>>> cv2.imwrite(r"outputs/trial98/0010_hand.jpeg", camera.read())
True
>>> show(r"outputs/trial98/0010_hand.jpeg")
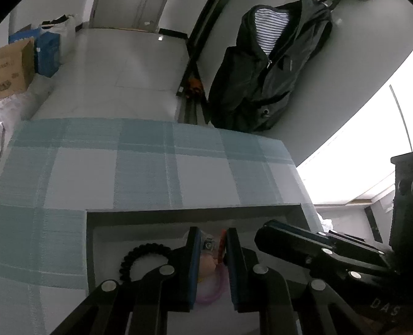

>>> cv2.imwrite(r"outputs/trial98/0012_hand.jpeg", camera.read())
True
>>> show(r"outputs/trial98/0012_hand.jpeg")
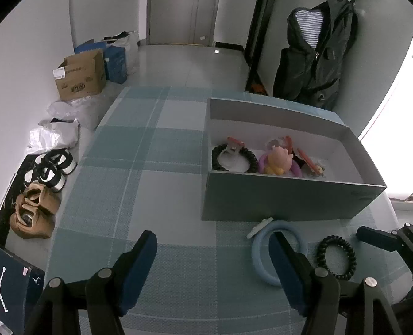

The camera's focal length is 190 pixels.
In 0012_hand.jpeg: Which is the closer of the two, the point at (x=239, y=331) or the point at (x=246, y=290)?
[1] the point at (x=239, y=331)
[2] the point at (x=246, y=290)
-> 1
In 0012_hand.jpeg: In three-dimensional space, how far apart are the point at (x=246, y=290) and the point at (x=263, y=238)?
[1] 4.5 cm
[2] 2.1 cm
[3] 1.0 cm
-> 1
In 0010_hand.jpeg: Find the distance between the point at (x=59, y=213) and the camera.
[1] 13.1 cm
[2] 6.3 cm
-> 1
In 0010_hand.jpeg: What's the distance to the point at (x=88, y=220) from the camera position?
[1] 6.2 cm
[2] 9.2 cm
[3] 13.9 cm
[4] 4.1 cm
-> 2
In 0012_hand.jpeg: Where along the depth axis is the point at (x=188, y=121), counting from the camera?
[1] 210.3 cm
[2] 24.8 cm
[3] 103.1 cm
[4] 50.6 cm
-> 2
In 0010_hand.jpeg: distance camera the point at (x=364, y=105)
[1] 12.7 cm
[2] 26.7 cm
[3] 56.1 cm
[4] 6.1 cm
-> 2
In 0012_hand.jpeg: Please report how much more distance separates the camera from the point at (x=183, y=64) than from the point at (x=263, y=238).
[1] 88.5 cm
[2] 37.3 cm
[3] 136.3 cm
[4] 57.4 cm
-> 3
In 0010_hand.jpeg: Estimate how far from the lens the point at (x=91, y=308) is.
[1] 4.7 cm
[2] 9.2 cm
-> 1
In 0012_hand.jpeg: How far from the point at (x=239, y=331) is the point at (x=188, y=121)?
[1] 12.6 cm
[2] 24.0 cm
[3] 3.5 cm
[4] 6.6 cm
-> 2
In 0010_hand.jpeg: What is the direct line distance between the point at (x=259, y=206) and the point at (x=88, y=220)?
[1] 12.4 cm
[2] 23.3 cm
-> 1
